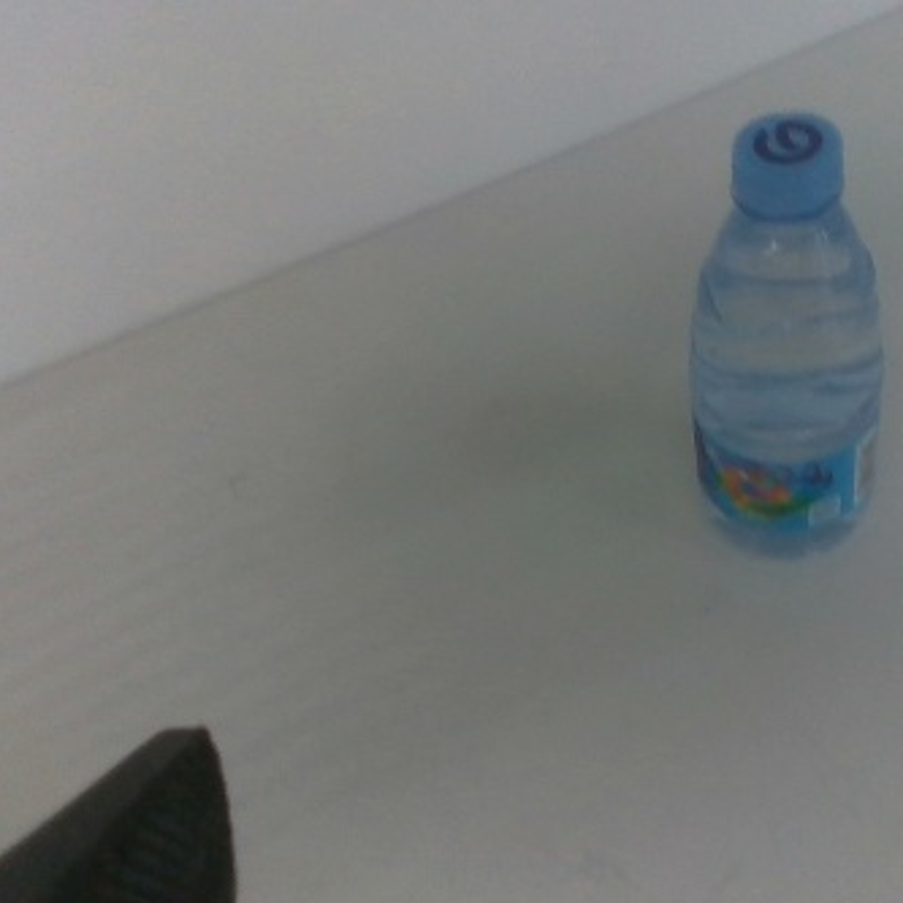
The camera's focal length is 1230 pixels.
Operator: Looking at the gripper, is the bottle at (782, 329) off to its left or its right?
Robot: right
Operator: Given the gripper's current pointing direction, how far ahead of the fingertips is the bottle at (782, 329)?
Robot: 0.276 meters
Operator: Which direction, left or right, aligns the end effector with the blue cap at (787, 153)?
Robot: right
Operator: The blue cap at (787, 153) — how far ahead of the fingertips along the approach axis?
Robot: 0.267 meters
